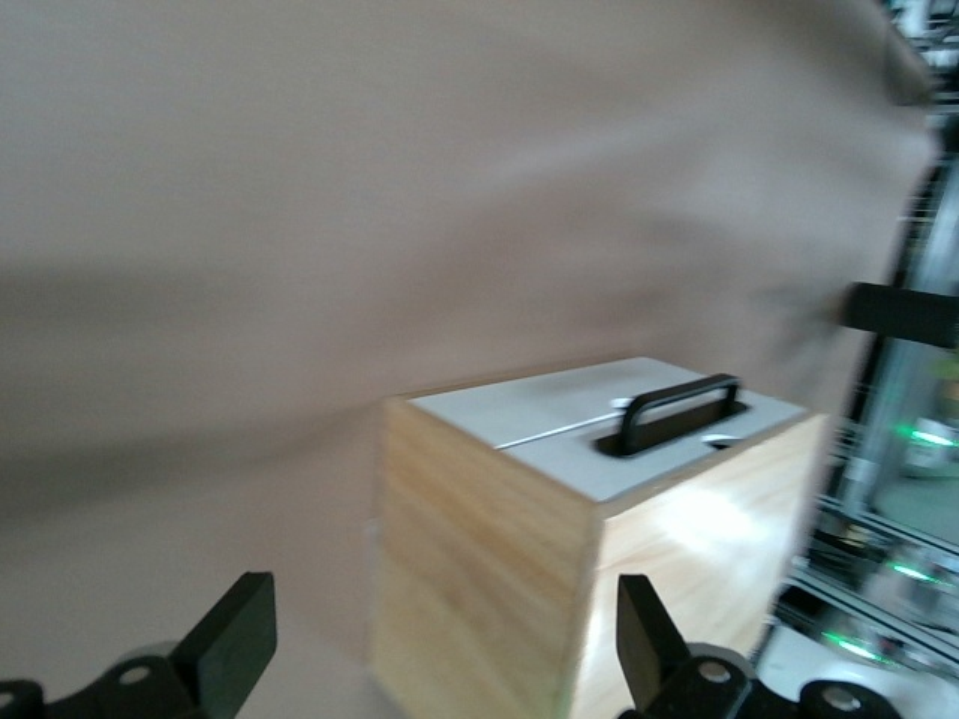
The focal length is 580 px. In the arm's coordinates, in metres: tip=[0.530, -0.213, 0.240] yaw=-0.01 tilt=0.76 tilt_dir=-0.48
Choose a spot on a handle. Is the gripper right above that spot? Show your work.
Handle: at (678, 412)
Spot straight below the gripper: (192, 350)
Offset right in the picture ≈ 0.276 m
Offset up in the picture ≈ -0.078 m
Picture right, in the arm's axes = (cos(yaw), sin(yaw)) = (cos(-0.01), sin(-0.01)) = (1.000, -0.010)
Picture up, in the arm's axes = (-sin(yaw), cos(yaw)) = (0.010, 1.000)
Move = offset right × picture right + offset up × picture up = 0.276 × (1.000, -0.010) + (-0.078) × (0.010, 1.000) = (0.275, -0.081) m
New position = tip + move = (0.530, -0.213) + (0.275, -0.081) = (0.805, -0.294) m
Length of the move = √(0.275² + (-0.081)²) = 0.287 m
Lined up (within 0.02 m)? 0.287 ≥ 0.02, so no
